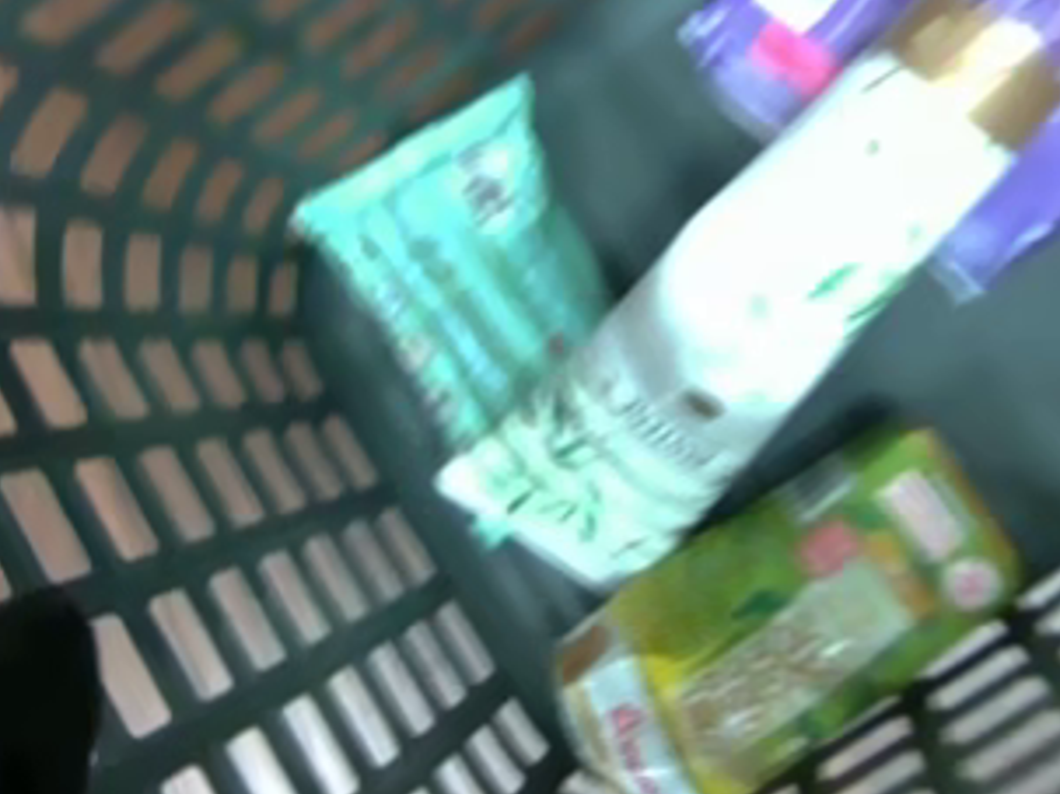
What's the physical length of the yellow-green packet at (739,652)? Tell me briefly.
A ruler laid along the yellow-green packet at (739,652) would read about 133 mm.
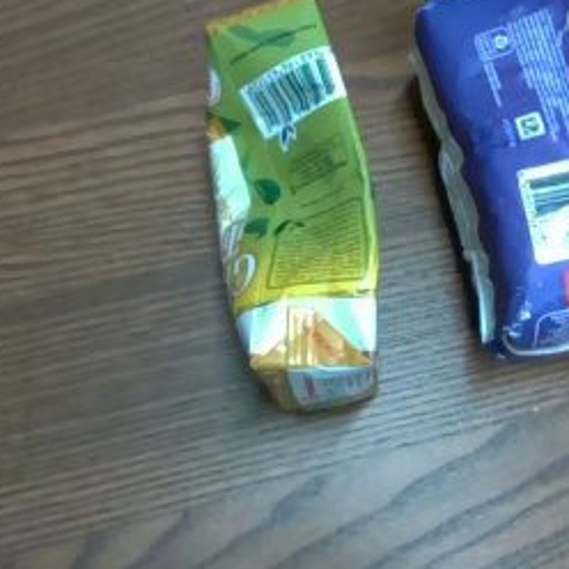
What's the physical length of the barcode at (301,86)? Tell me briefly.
A ruler laid along the barcode at (301,86) would read about 33 mm.
